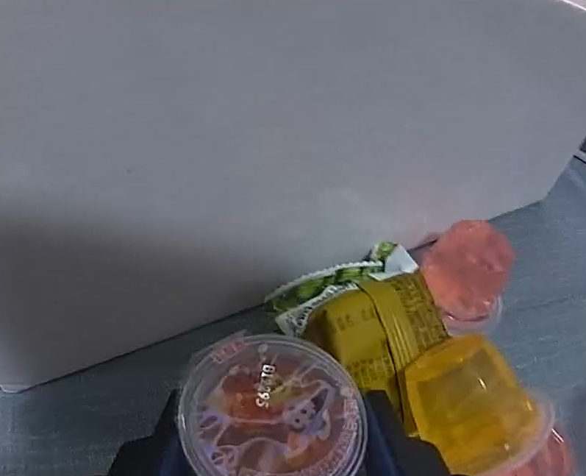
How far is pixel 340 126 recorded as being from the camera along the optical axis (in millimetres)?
105

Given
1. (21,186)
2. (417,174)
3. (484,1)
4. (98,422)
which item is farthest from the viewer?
(417,174)

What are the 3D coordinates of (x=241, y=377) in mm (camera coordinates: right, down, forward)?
(-13, 34, 108)

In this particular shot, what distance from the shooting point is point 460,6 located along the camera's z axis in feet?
0.301

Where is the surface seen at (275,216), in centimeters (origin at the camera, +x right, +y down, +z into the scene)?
(-0.5, -0.6, 12.0)

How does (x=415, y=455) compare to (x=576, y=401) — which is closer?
(x=415, y=455)

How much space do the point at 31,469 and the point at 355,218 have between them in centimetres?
12.6

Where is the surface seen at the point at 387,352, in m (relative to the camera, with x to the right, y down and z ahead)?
(0.028, 0.033, 0.128)

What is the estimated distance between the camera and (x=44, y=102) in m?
0.063

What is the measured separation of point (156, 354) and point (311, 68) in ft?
0.326

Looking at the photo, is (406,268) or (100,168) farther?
(406,268)

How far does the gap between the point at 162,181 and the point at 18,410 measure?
8.9 centimetres

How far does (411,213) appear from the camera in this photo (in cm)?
16.1

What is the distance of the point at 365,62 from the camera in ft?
0.305

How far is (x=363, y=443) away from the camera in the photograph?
0.333 feet

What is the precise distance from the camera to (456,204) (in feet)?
0.583

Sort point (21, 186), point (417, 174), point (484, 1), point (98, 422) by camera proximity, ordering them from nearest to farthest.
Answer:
1. point (21, 186)
2. point (484, 1)
3. point (98, 422)
4. point (417, 174)

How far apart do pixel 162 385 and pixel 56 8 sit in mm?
111

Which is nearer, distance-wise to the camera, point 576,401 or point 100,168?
point 100,168

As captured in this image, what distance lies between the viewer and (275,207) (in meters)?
0.117

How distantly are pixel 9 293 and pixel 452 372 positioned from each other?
0.117 meters

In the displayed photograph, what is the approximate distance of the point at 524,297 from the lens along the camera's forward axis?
188mm

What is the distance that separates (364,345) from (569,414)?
4.13 inches
